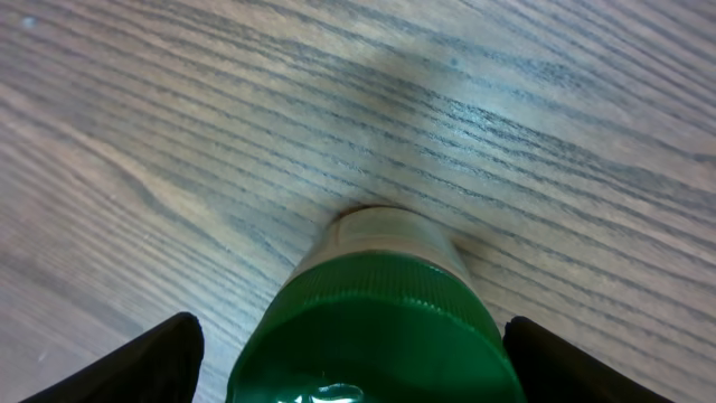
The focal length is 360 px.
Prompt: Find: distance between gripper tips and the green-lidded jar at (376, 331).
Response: It's 2.6 cm.

